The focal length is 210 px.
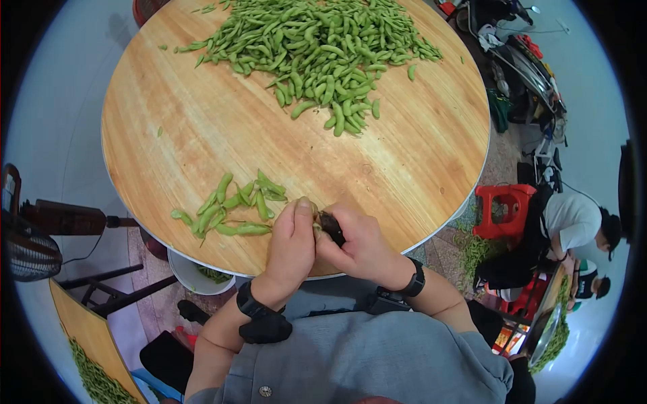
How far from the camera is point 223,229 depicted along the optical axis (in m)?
0.292

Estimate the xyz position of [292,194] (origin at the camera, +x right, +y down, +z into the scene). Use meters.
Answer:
(-0.042, 0.001, 0.315)

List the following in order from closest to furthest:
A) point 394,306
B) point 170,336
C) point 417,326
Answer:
point 417,326, point 394,306, point 170,336

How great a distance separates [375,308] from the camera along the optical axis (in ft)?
0.830

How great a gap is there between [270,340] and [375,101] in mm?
412

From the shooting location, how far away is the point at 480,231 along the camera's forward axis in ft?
3.688

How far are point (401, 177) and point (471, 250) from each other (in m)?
1.357

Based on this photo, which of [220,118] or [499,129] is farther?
[499,129]

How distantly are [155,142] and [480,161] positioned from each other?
70.6 cm

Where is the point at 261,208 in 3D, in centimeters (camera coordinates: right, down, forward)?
(-8.7, 2.2, 29.5)

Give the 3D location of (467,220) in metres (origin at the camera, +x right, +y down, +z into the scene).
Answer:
(1.053, 0.191, 1.202)

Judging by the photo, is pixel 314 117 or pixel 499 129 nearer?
pixel 314 117

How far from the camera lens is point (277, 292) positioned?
8.65 inches

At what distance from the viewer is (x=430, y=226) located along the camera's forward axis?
0.341m

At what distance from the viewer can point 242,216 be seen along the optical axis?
30.1 cm

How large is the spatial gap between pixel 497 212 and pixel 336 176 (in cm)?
169.5

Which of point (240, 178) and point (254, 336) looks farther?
point (240, 178)

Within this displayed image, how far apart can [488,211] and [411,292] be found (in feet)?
4.425

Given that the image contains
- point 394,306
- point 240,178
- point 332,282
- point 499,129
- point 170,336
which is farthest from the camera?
point 499,129

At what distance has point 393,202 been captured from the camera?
1.101 feet

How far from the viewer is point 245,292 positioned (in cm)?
23.0

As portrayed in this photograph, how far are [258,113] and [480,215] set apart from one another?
1.620 metres

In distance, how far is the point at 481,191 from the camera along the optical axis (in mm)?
1180
